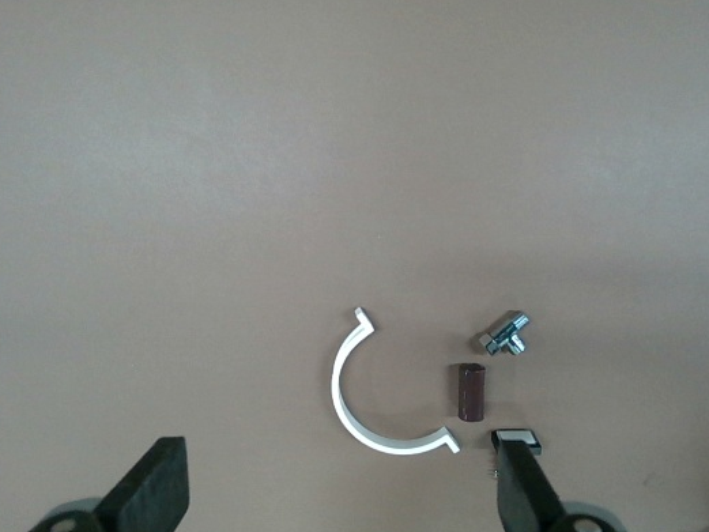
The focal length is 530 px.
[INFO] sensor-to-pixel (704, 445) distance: 61.7 cm
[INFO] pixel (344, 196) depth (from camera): 58.6 cm
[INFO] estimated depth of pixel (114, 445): 62.3 cm
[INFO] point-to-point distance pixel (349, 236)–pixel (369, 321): 9.8 cm
